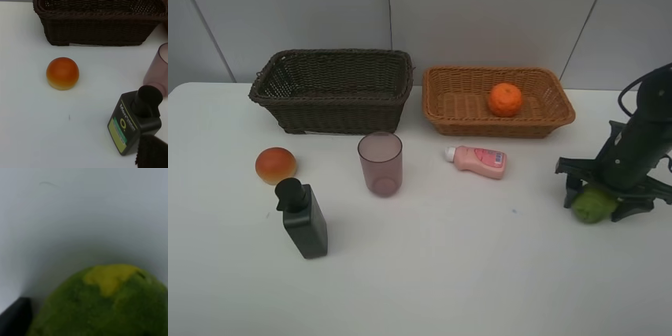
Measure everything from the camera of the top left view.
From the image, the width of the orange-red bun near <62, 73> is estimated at 2.6 inches.
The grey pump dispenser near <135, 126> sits 12.0 inches from the camera.
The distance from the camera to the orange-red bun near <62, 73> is 16.6 inches.
